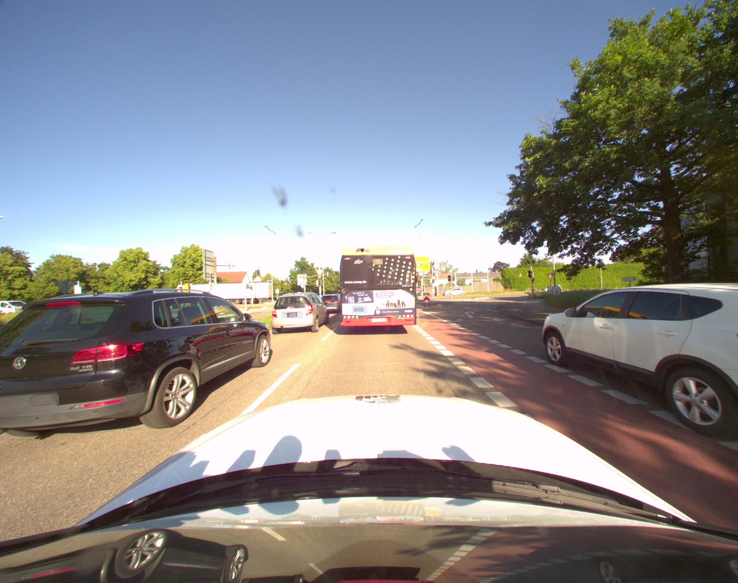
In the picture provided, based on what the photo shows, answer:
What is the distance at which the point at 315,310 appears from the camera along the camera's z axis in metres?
10.8

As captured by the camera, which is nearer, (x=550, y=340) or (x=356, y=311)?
(x=550, y=340)

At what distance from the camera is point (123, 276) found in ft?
174

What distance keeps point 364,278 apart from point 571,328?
5805 millimetres

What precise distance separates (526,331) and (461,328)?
224cm

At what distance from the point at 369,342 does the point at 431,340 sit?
1899mm

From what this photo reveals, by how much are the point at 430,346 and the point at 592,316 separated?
374cm

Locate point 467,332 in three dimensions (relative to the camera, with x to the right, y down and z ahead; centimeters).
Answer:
(333, 149, 985)

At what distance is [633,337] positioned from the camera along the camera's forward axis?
369cm

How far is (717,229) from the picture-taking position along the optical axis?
1377 centimetres

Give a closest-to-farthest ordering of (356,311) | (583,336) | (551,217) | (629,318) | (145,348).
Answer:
(145,348)
(629,318)
(583,336)
(356,311)
(551,217)

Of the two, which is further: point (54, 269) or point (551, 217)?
point (54, 269)

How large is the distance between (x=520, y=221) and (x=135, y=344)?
47.0 feet

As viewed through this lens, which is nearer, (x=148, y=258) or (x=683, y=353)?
(x=683, y=353)

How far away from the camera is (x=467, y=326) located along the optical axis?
37.5 feet

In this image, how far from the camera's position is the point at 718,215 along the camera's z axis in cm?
1324

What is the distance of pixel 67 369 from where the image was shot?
2712 millimetres

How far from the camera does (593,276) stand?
215ft

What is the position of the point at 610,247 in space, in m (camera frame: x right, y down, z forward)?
(13.41, -2.37, 15.64)

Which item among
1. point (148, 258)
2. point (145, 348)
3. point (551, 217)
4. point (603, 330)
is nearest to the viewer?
point (145, 348)

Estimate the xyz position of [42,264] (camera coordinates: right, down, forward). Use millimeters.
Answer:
(-63241, -4720, 52653)

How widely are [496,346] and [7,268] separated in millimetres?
87927

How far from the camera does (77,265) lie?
2190 inches
